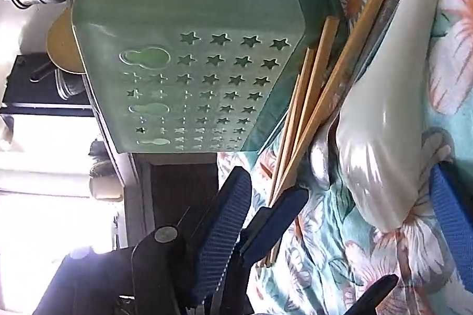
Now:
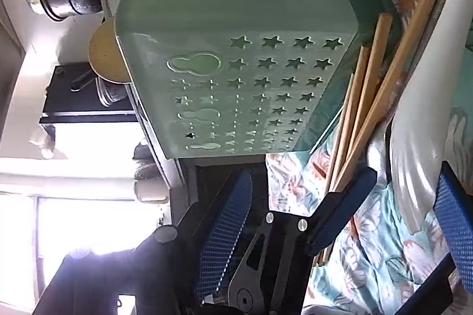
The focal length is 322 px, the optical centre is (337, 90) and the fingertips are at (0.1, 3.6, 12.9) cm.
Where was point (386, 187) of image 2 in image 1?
[329, 188]
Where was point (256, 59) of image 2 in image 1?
[204, 56]
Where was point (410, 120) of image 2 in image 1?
[366, 121]
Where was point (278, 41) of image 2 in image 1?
[226, 38]
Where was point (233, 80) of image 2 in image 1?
[182, 75]
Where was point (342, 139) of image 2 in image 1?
[287, 140]
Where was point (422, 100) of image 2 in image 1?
[377, 101]
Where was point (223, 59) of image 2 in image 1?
[173, 54]
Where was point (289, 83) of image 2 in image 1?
[236, 82]
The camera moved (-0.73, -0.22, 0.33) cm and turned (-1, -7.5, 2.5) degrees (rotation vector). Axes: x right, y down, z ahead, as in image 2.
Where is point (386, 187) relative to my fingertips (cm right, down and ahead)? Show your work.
Same point in image 1: (329, 188)
Lens distortion: too large to triangulate
Depth by eye ≈ 18.8 cm
Right of the camera ≈ 3.0 cm
Down from the camera ≈ 5.9 cm
From the fingertips = (right, down, depth) - fingertips = (3.0, 5.9, 18.8) - (0.1, 3.6, 12.9) = (2.9, 2.3, 5.9) cm
Between the fingers? no
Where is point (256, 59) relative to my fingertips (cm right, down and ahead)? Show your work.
Same point in image 1: (204, 56)
Lens distortion: small
Without the rotation = (204, 56) rotated by (1, 7.5, -2.5) degrees = (249, 57)
Parallax in x = 249 - 256 = -7 px, too small to triangulate
Depth by eye ≈ 17.4 cm
Right of the camera = (x - centre x) × depth / focal length = (256 - 337) × 17.4 / 322 = -4.4 cm
Down from the camera = (y - centre y) × depth / focal length = (59 - 90) × 17.4 / 322 = -1.7 cm
From the fingertips = (right, down, depth) - fingertips = (-4.4, -1.7, 17.4) - (0.1, 3.6, 12.9) = (-4.5, -5.3, 4.5) cm
Between the fingers? no
